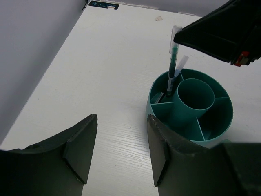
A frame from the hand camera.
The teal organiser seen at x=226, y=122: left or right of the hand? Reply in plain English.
The side of the gripper that the teal organiser seen at x=226, y=122 is on is the right.

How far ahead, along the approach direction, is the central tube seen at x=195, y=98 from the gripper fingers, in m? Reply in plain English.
Depth-wise, along the approach, the central tube seen at x=195, y=98 lies in front of the fingers by 0.114 m.

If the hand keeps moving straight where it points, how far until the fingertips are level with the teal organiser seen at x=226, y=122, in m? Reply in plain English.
For the fingertips to be even with the teal organiser seen at x=226, y=122, the arm must advance 0.066 m.

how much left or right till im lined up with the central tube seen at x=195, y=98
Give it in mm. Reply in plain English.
The lateral offset of the central tube seen at x=195, y=98 from the gripper fingertips is 136 mm to the right.

